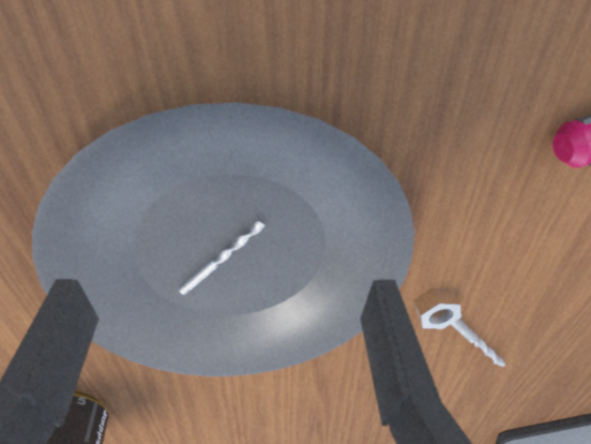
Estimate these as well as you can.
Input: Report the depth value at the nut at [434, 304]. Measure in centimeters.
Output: 19.6 centimeters
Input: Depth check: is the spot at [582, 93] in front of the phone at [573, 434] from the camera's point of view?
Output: Yep
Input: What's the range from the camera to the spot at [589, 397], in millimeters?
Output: 315 millimeters
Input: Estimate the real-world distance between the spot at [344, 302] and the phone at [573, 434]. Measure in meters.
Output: 0.297 meters
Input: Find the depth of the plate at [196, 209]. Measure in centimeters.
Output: 14.5 centimeters
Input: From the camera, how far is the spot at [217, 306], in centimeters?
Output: 18.2 centimeters
